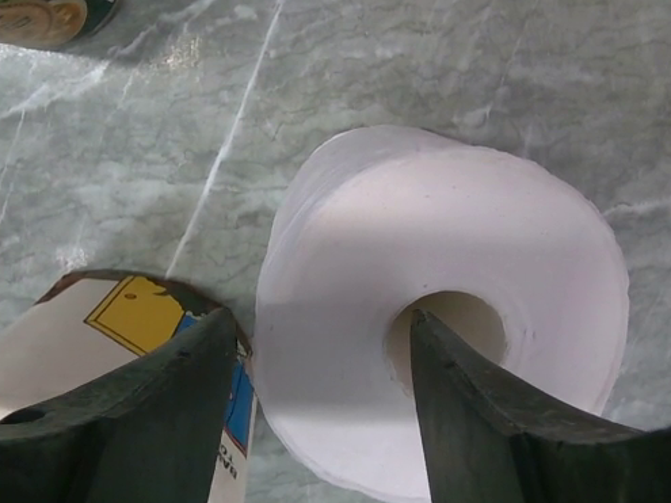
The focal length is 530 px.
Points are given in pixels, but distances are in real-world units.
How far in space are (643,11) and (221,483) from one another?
0.810ft

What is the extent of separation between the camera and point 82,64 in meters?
0.216

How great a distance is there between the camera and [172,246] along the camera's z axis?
24.0 centimetres

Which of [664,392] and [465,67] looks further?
[664,392]

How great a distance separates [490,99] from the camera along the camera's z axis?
230 millimetres

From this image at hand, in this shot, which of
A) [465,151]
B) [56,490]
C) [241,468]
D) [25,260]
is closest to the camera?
[56,490]

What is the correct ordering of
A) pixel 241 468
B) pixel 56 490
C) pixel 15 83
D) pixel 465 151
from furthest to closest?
1. pixel 15 83
2. pixel 241 468
3. pixel 465 151
4. pixel 56 490

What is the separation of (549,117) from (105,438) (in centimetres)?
22.3

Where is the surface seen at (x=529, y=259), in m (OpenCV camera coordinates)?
(0.053, 0.002, 0.145)

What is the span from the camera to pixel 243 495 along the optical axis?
175 mm

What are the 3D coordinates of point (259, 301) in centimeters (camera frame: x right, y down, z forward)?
(-2.1, 1.4, 14.6)

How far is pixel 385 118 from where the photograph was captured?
230mm

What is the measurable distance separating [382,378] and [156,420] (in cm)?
7.6

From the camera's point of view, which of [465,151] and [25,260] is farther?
[25,260]

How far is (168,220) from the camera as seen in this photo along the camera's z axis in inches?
9.32

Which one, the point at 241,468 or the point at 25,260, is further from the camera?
the point at 25,260

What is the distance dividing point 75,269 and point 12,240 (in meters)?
0.029

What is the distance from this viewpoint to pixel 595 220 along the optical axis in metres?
0.145

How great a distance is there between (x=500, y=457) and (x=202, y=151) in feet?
0.632

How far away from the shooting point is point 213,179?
0.233 metres

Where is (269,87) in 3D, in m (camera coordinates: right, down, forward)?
(-0.028, -0.068, 0.223)

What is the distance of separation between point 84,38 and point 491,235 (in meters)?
0.176

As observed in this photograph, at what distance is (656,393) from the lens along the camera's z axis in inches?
11.05
